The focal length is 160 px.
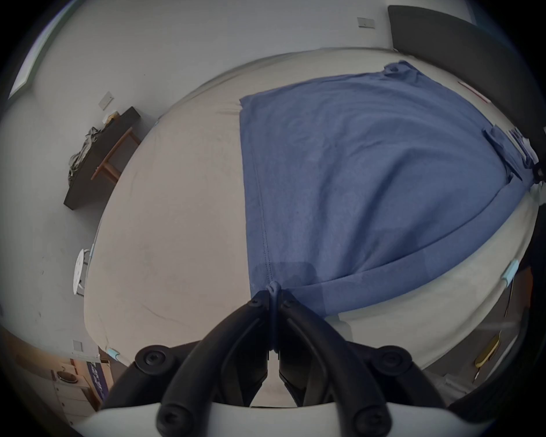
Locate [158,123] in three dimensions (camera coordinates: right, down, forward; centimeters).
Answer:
(-69.0, -57.5, 73.1)

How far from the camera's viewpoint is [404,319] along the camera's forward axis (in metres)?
0.089

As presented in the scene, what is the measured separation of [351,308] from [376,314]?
0.079 feet

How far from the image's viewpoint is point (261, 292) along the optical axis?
0.106 meters

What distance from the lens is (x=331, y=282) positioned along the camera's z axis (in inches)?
4.41

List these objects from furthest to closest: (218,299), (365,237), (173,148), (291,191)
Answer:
(173,148) → (291,191) → (218,299) → (365,237)

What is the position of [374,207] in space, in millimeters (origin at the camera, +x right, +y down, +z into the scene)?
(90, -10, 128)

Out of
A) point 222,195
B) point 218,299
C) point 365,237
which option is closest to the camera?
point 365,237

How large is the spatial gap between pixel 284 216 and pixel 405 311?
0.142 metres

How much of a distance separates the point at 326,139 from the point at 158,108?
1.487 m

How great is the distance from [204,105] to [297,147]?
1.802 ft

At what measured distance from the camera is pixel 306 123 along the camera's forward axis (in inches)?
8.93

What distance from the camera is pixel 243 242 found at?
0.164 m

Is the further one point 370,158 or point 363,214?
point 370,158

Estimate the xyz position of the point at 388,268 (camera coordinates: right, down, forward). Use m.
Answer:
(0.088, 0.038, 0.102)

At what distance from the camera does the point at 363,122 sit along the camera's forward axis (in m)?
0.191

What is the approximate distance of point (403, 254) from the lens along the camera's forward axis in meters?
0.104

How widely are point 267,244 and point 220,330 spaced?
0.093 metres

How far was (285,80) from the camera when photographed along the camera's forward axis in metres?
0.396

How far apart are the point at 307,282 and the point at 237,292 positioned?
66mm

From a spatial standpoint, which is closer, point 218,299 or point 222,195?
point 218,299

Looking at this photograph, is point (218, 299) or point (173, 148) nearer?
point (218, 299)

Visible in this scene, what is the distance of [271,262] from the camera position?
0.452 feet
